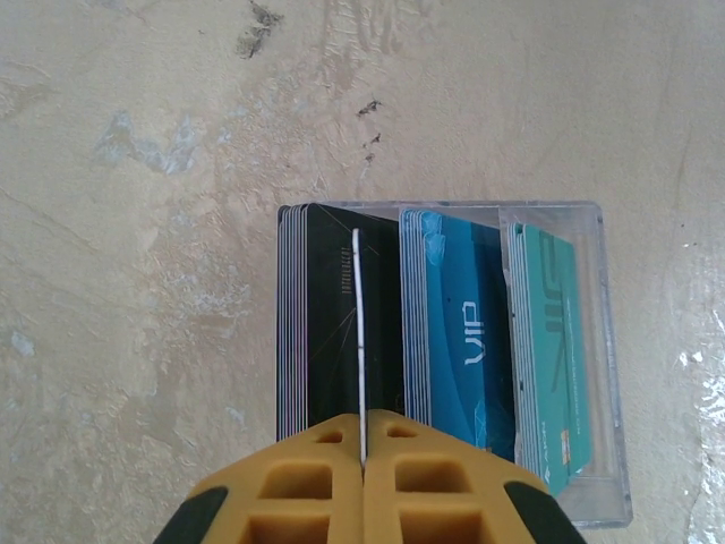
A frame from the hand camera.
camera depth of the spot at pixel <190, 320> (cm): 21.0
depth reading for the spot at pixel <206, 49> (cm): 23.0
camera depth of the spot at pixel <262, 491> (cm): 6.4
